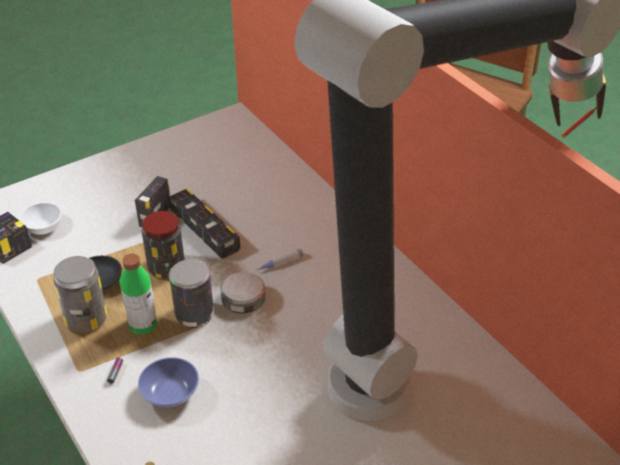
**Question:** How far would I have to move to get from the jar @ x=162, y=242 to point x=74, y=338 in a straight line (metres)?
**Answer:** 0.24 meters

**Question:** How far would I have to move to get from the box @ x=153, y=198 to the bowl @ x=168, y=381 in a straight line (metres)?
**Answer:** 0.44 meters

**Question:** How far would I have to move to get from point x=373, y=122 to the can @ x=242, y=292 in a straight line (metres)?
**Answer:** 0.67 meters

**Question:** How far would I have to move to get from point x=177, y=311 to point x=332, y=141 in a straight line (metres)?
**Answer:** 0.63 meters

